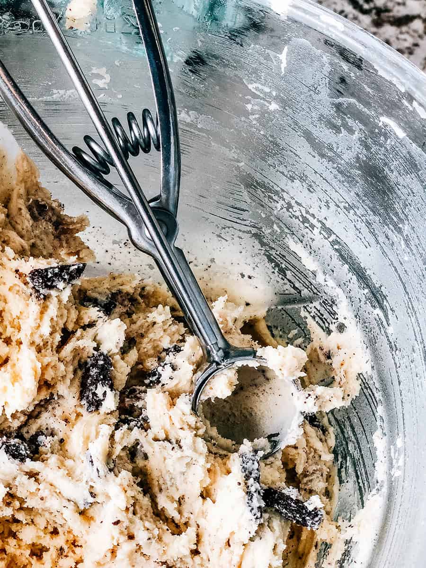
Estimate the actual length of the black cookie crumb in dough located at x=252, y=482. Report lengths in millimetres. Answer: 26 mm
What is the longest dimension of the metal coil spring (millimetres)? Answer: 32 mm
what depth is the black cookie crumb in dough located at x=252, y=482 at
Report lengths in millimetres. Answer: 269 mm
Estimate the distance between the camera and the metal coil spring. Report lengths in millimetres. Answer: 262 mm
